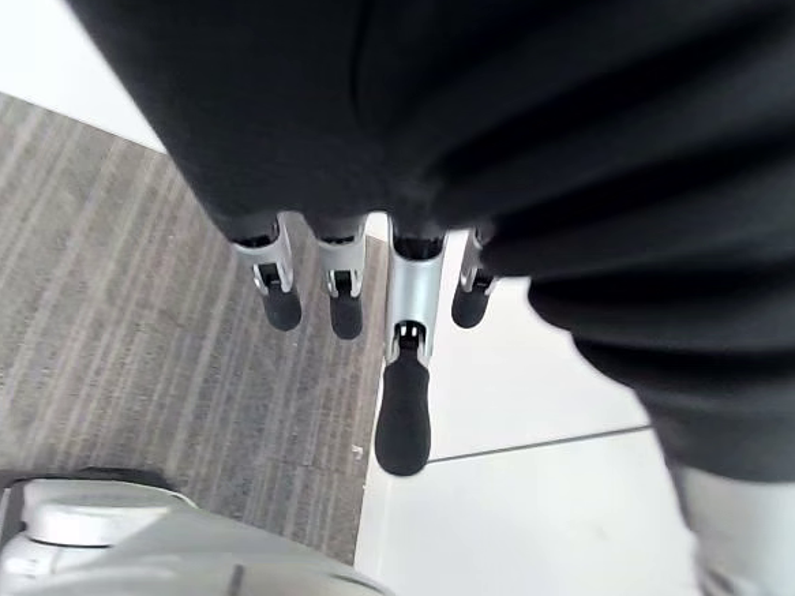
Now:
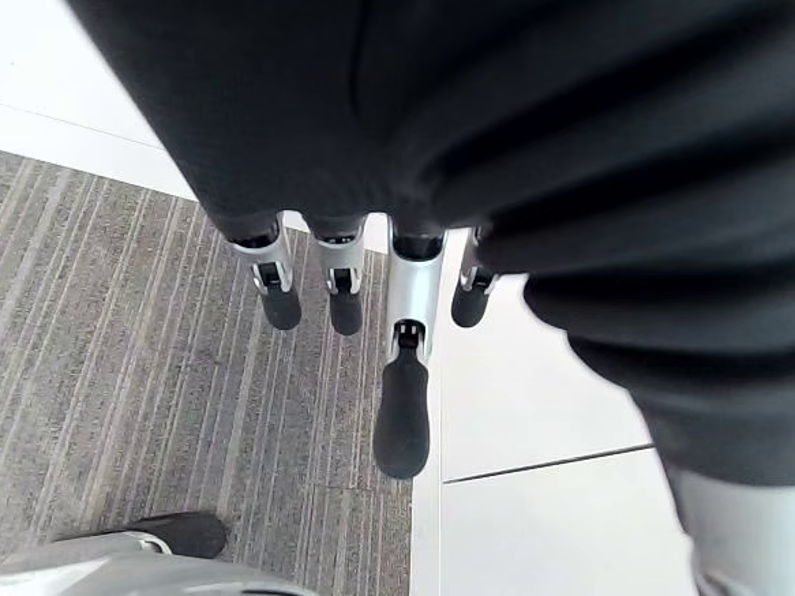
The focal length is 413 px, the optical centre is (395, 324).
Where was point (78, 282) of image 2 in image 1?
[41, 227]
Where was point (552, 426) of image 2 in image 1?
[502, 418]
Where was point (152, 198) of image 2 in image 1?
[126, 148]
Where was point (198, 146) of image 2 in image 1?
on the gripper
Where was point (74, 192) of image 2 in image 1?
[44, 133]
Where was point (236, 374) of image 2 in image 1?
[198, 339]
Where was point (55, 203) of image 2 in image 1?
[23, 142]
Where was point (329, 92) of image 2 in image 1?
on the gripper
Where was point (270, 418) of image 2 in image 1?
[229, 386]
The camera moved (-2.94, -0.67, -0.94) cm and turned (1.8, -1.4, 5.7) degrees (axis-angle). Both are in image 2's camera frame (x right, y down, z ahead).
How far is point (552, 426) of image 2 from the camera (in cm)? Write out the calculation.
Match in image 1: (502, 418)
Lens distortion: small
With the camera's turn undone = (502, 418) rotated by (-1.8, 1.4, -5.7) degrees = (523, 421)
Parallax in x = 523 - 552 = -29 px
Pixels from centre = 523 - 395 = 128 px
Depth = (focal length × move right - pixels from centre × move ahead) / parallax = (413 × (-2.94) - 128 × (-0.94)) / (-29) = (-1214.22 - (-120.32)) / (-29) = -1093.9 / (-29) = 37.7 cm
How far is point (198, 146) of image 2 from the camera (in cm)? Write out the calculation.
Match in image 1: it moves with the camera, so can't triangulate
Estimated depth ≈ 7.0 cm
